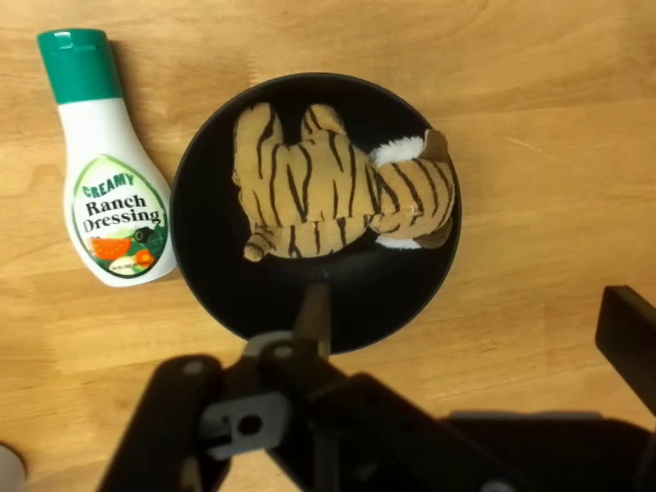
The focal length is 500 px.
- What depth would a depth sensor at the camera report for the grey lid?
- grey lid not found
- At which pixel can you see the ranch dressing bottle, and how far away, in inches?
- <114, 197>, 11.9 inches
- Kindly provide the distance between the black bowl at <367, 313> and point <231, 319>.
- 3.6 inches
